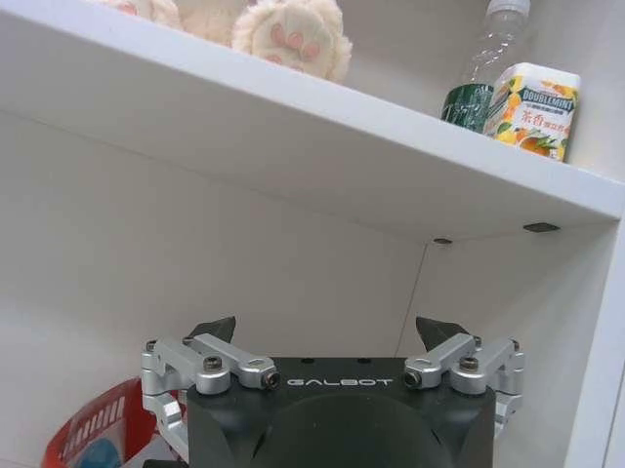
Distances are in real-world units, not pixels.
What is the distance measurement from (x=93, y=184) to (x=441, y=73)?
403 mm

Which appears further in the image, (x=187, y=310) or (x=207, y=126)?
(x=187, y=310)

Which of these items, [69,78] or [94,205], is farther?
[94,205]

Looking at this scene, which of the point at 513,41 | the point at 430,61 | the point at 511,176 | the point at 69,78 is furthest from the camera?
the point at 430,61

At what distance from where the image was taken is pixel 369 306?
0.410 meters

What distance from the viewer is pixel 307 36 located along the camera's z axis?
212mm

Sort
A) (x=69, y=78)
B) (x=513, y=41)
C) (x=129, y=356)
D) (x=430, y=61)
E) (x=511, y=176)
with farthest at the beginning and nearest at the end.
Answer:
(x=430, y=61) > (x=129, y=356) > (x=513, y=41) > (x=69, y=78) > (x=511, y=176)

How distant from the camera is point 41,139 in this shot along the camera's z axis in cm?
39.1

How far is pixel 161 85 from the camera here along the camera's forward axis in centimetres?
19.4

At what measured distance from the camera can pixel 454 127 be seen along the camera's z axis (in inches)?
7.03

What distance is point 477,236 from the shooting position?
0.307 meters

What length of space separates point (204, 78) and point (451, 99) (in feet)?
0.684

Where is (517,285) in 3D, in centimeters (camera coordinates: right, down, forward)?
(13.6, 3.2, 24.8)

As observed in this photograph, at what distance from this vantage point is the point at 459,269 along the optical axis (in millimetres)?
332

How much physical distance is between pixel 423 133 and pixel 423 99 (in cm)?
29.0

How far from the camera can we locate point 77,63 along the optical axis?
19.8cm

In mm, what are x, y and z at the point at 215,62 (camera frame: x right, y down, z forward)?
(-42, -78, 170)

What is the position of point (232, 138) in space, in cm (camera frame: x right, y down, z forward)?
(-4.8, -6.3, 24.6)

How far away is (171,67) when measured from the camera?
170 mm

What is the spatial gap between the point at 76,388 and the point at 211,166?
26.1 cm

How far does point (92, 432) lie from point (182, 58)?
0.912 ft

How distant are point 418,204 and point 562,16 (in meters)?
0.192

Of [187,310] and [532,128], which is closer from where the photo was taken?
[532,128]
